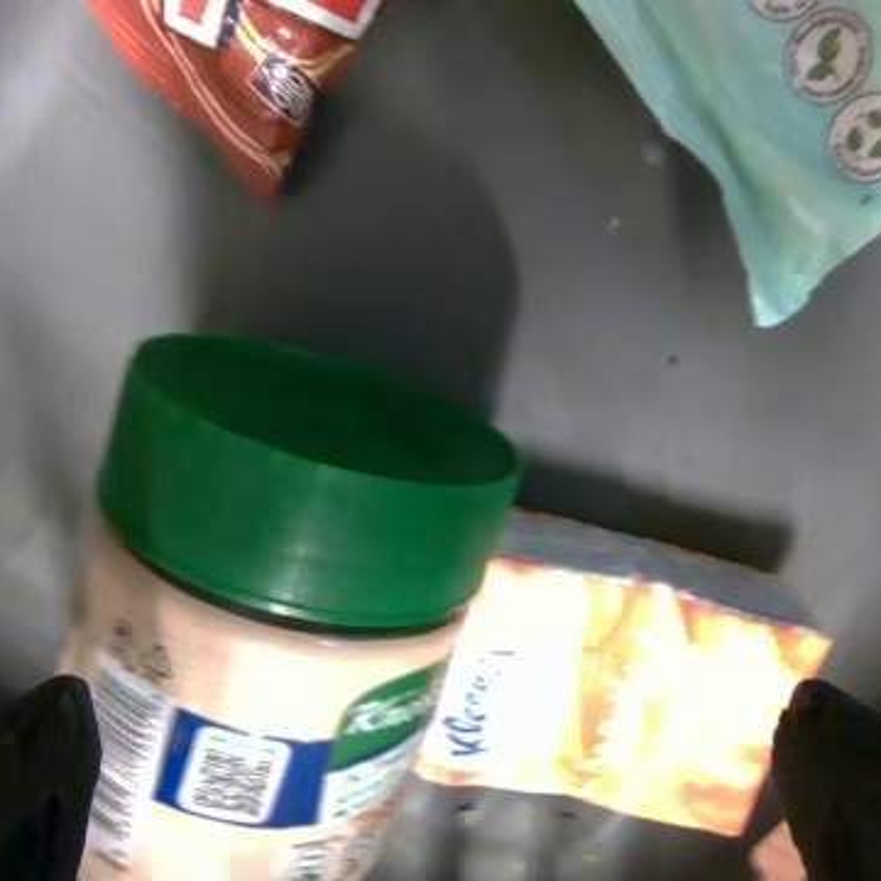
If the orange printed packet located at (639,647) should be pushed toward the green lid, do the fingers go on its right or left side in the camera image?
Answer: right
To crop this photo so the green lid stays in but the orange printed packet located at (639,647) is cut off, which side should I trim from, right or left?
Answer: right
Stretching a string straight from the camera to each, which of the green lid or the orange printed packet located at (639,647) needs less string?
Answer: the green lid
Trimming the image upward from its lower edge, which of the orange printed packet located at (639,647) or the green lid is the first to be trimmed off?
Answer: the orange printed packet
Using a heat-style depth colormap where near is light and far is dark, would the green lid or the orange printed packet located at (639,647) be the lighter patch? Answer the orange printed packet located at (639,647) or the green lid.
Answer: the green lid
